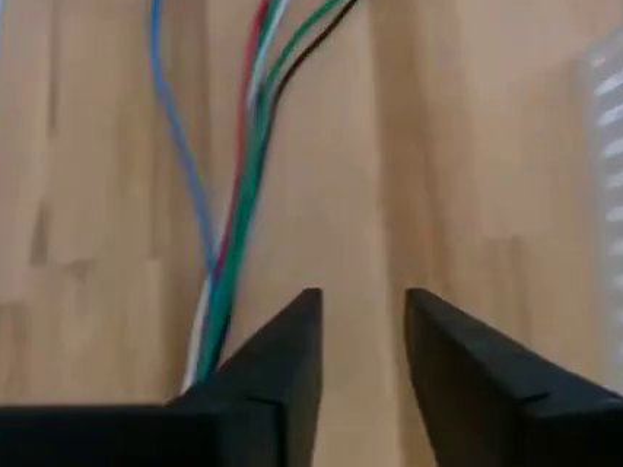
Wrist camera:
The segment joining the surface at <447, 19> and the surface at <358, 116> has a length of 6.6 centimetres.
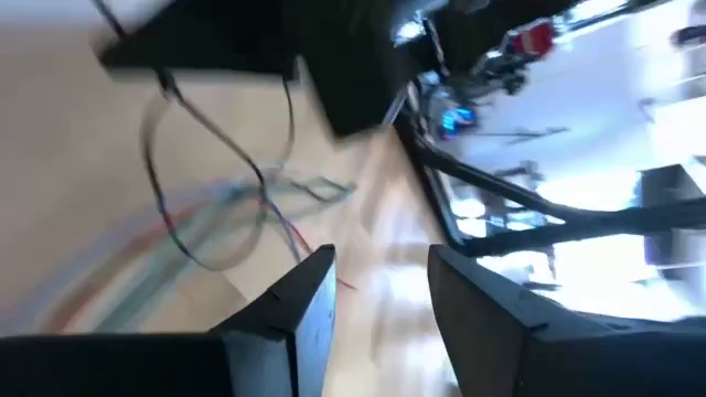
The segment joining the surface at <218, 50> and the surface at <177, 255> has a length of 10.0 centimetres.
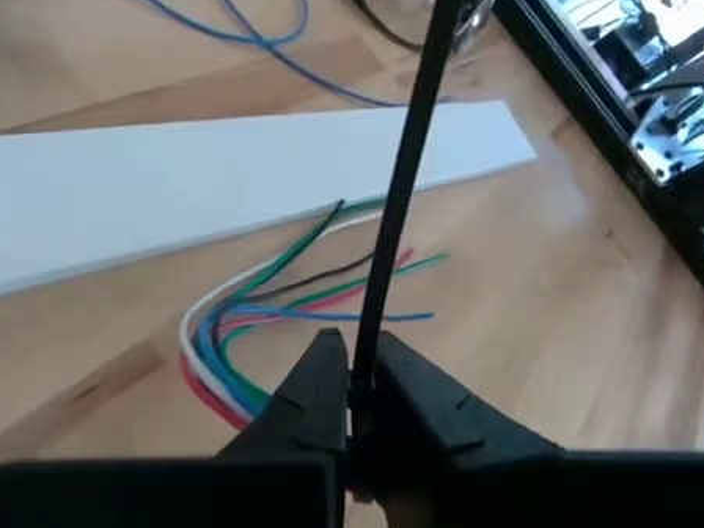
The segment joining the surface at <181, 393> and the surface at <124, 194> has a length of 7.0 centimetres.
